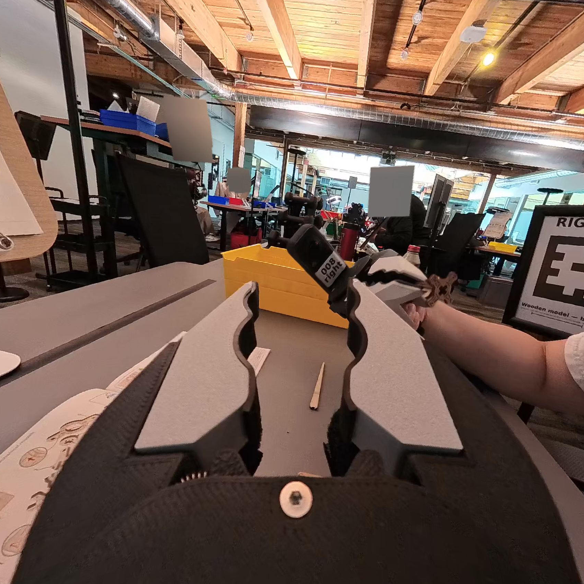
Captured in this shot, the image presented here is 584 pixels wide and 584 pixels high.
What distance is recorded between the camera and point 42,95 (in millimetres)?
4221

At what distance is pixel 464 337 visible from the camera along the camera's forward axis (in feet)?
1.214

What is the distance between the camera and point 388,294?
236 millimetres

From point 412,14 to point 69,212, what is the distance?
15.410ft

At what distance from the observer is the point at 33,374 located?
30.7cm

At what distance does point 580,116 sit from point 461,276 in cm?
338.9

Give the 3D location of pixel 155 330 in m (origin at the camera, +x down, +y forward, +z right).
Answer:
(0.062, 0.438, -0.210)

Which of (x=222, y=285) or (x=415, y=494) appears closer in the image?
(x=415, y=494)

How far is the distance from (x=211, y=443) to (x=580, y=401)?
49.0 cm

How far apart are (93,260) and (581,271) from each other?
89.45 inches

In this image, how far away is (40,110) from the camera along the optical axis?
4246 millimetres

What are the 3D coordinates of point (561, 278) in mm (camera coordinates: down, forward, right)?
(-29, 631, 643)

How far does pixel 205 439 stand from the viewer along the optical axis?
0.063 metres

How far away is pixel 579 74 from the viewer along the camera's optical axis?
4.107 meters

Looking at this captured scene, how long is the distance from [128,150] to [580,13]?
500.0cm

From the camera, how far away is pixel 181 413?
7.0 cm

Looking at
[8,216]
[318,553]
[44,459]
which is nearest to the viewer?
[318,553]

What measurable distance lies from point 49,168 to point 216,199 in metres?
2.294

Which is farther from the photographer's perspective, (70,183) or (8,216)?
(70,183)

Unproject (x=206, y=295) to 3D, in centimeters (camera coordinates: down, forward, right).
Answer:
(1.1, 61.6, -18.5)

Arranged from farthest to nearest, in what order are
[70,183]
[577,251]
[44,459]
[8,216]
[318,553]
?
[70,183]
[577,251]
[8,216]
[44,459]
[318,553]

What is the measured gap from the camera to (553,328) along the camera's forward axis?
645 millimetres
